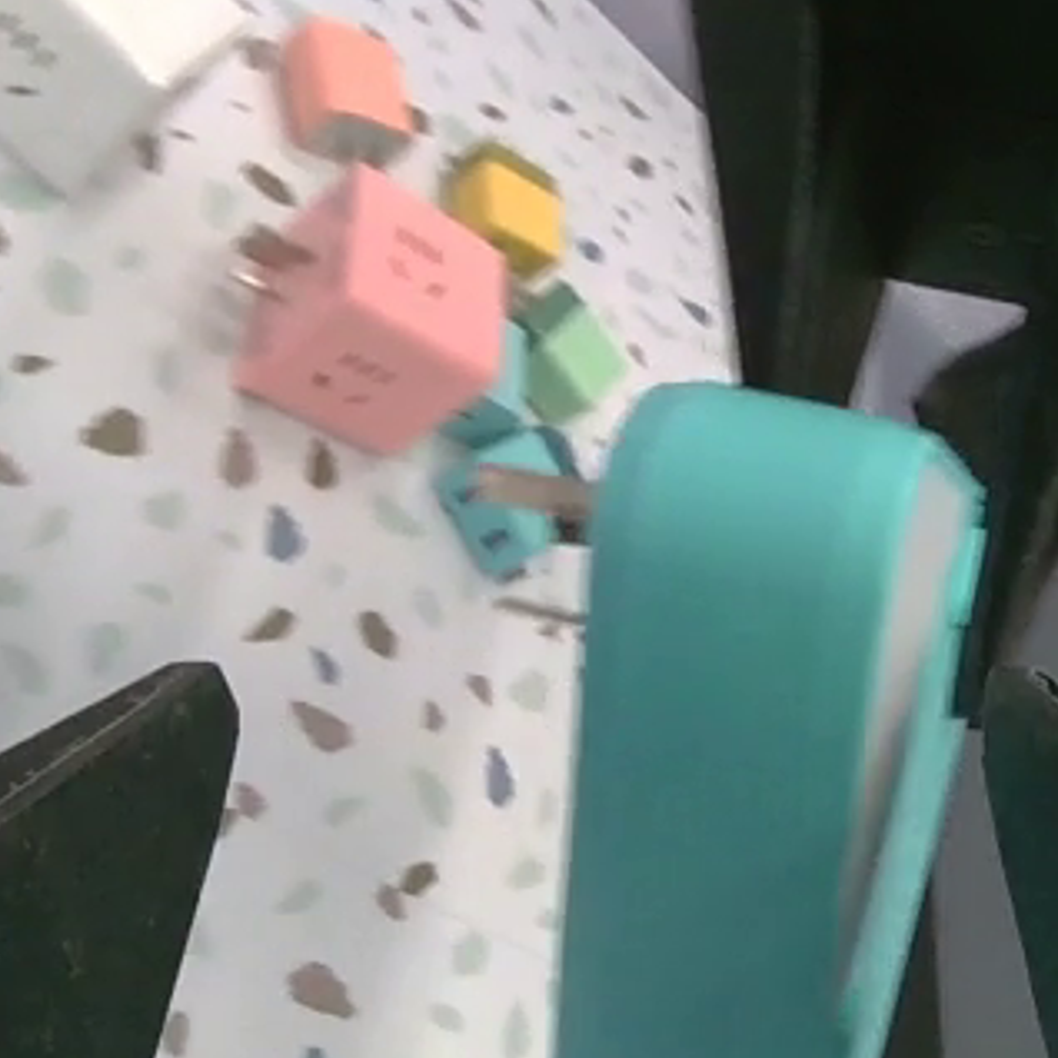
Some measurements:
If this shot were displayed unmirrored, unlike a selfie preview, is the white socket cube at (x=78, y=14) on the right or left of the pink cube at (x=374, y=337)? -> Left
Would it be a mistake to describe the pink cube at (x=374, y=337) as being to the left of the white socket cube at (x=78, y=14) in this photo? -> Yes
